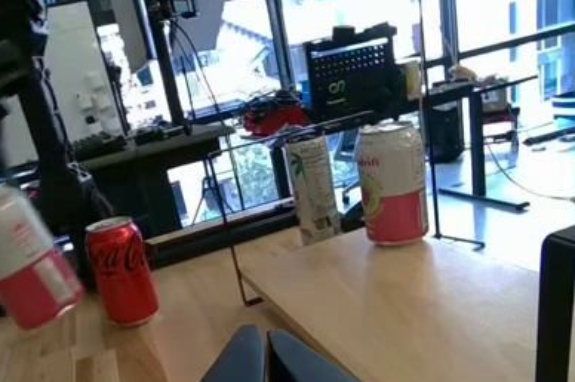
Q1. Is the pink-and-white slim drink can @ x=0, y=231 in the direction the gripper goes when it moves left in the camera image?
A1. yes

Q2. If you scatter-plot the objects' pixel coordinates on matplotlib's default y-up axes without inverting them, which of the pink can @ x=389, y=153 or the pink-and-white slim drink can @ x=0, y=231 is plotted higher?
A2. the pink-and-white slim drink can

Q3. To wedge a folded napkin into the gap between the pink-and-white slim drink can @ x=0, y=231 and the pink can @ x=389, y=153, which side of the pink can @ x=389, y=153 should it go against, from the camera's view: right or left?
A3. left

